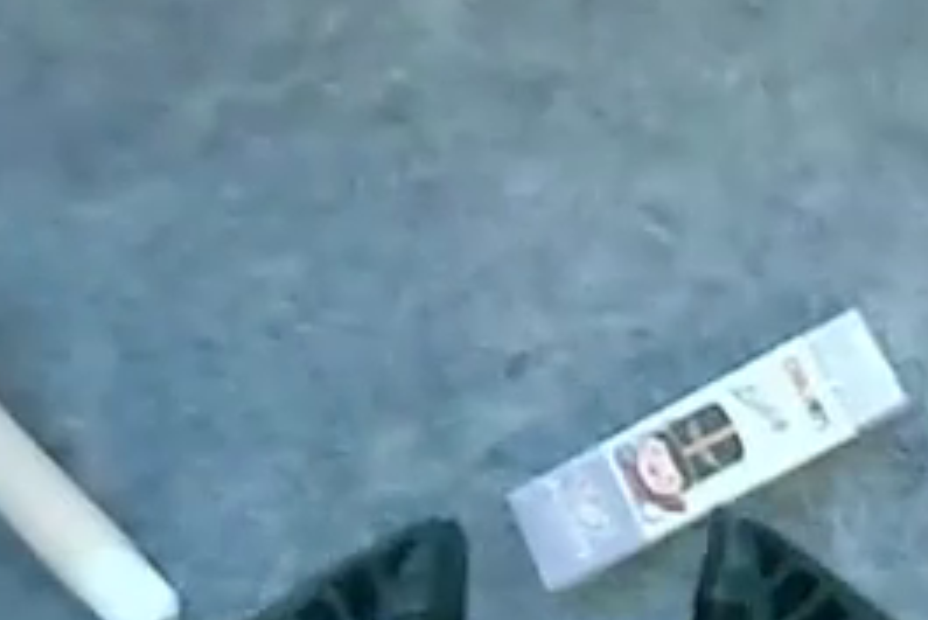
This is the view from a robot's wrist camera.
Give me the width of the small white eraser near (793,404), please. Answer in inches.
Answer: about 0.7 inches
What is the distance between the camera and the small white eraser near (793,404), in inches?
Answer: about 9.1 inches
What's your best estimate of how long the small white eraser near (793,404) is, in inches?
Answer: about 2.4 inches
